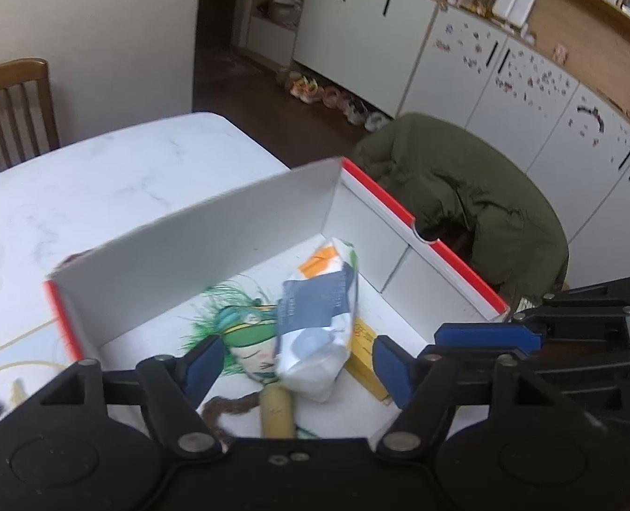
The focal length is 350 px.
- Point to the white marble table.
- (75,185)
- Give the pixel coordinates of a tan cylinder.
- (278,412)
- How much is the distance from the green-haired doll at (252,339) to the spot at pixel (43,50)? (in inches) A rough figure will do. Tell me briefly.
- Roughly 44 inches.
- At what distance from the camera does the spot at pixel (244,129) appear? (in inches) A rough figure will do. Tell me briefly.
- Maybe 74 inches.
- Where along the depth axis is the spot at pixel (402,65), counting from the camera? (in inches) A rough figure will do. Tell me briefly.
- 69 inches or so.
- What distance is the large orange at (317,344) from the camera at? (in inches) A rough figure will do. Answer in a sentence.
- No large orange in view, so I can't say.
- Where in the image can you see the brown braid?
- (224,409)
